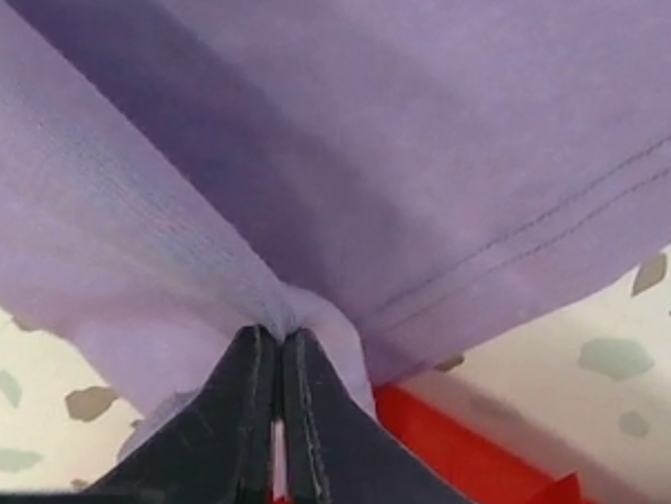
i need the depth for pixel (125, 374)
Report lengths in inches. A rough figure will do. 9 in, roughly.
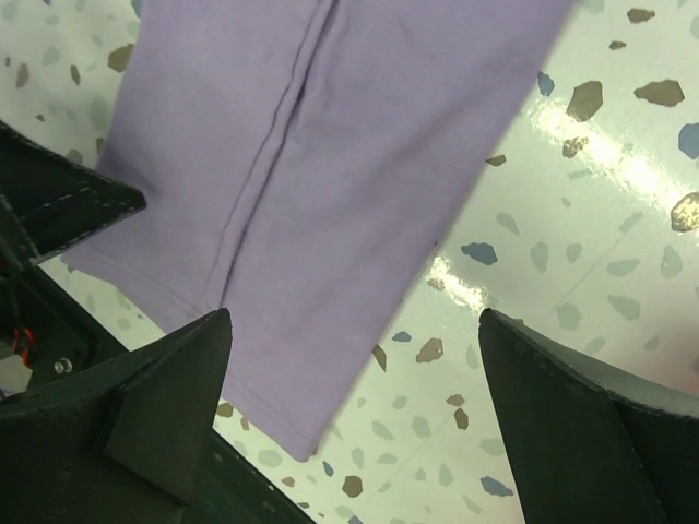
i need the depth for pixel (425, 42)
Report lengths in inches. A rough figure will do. 9 in, roughly.
